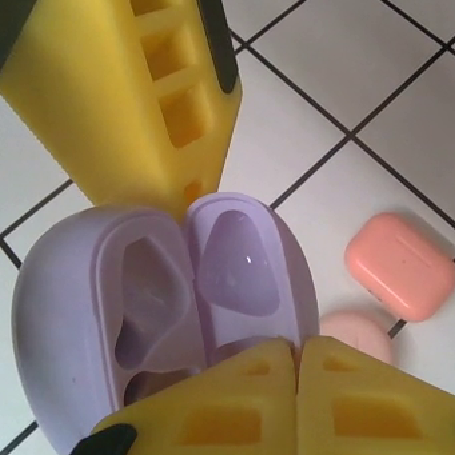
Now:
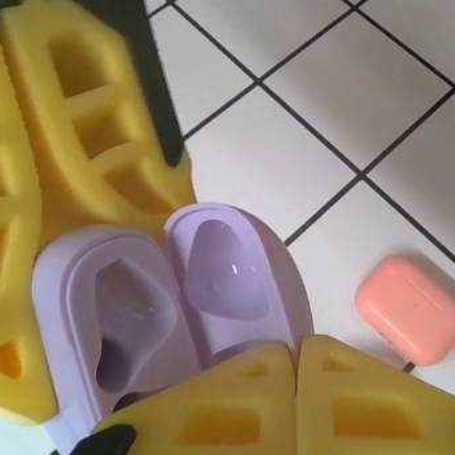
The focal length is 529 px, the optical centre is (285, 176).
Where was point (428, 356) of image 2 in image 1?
[419, 313]
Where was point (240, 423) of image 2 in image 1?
on the gripper
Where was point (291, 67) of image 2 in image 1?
[278, 30]
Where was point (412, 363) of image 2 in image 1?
[403, 320]
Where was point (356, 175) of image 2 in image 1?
[345, 135]
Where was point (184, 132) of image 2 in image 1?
hidden
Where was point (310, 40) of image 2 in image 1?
[297, 3]
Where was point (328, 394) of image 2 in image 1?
on the gripper
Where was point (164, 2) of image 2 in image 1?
out of view
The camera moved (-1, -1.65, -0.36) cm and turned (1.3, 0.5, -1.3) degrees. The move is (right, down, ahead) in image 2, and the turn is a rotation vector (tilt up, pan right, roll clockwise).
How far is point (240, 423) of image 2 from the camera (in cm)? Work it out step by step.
In image 1: it moves with the camera, so can't triangulate
Estimated depth ≈ 7.2 cm
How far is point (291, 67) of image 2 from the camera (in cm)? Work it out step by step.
In image 1: (278, 30)
Lens distortion: small
With the camera's turn undone = (278, 30) rotated by (-1.3, -0.5, 1.3) degrees = (277, 43)
Parallax in y = 43 - 67 = -24 px
Pixels from centre = 43 - 176 = -133 px
Depth = (focal length · move down - pixels from centre · move ahead) / parallax = (529 · (-1.65) - (-133) · (-0.36)) / (-24) = (-872.85 - 47.88) / (-24) = -920.73 / (-24) = 38.4 cm
